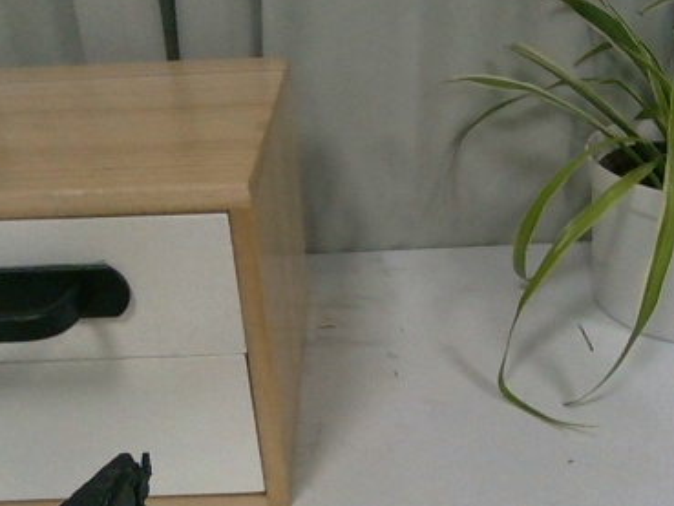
Operator: Where along the depth axis is pixel <587, 150>, counting from the camera? Give it in centimetres.
Robot: 54.4 centimeters
Operator: Distance of pixel <196, 187> from the lens? Give it in centimetres.
Robot: 32.8 centimeters
Operator: Pixel <351, 371> is how far from the camera? Give it in centimetres.
Robot: 55.3 centimeters
Operator: Is the distance from the camera to pixel <408, 0> greater than the distance to pixel <42, 424>? (yes/no)
Robot: Yes
Operator: Is pixel <634, 178> further away from the camera than pixel <134, 285>? (yes/no)
Robot: Yes
